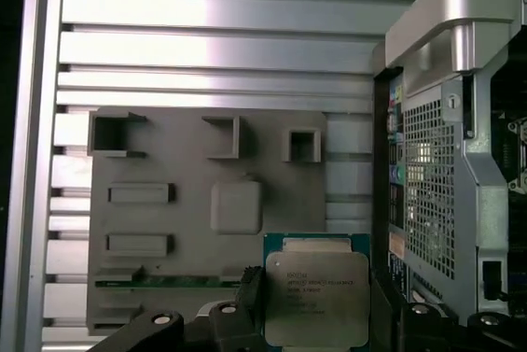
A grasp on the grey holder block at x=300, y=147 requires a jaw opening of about 3.3 centimeters.
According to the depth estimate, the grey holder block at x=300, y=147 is 34.3 centimeters from the camera.
